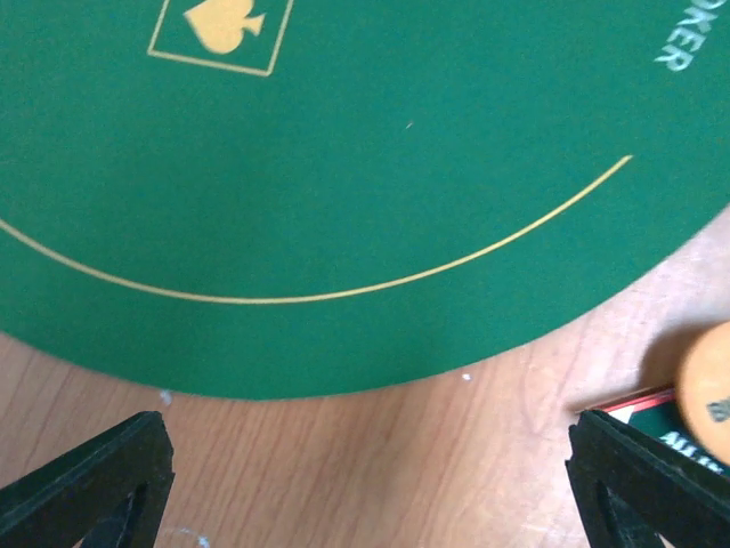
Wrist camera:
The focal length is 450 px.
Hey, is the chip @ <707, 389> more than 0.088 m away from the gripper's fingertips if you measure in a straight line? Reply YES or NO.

YES

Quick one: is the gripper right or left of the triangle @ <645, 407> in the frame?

left

